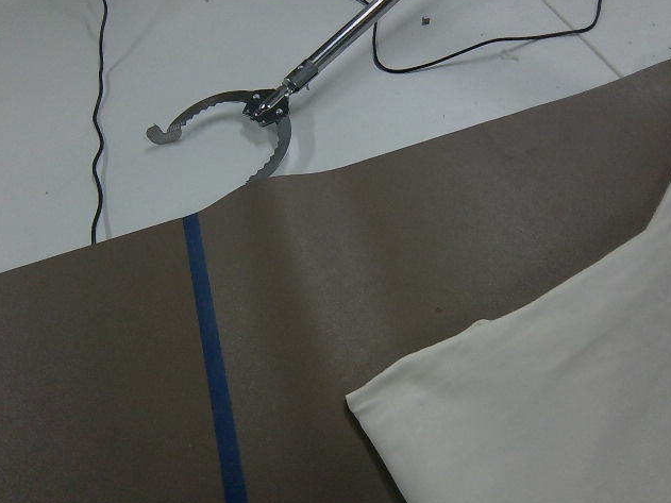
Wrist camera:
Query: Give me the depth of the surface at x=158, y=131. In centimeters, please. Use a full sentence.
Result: From where the picture was taken, the surface at x=158, y=131 is about 50.3 centimeters away.
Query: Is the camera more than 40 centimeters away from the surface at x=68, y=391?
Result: no
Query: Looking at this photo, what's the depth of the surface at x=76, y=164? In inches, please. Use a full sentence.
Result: Relative to the camera, the surface at x=76, y=164 sits at a depth of 20.3 inches.
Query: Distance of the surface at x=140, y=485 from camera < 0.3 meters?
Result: yes
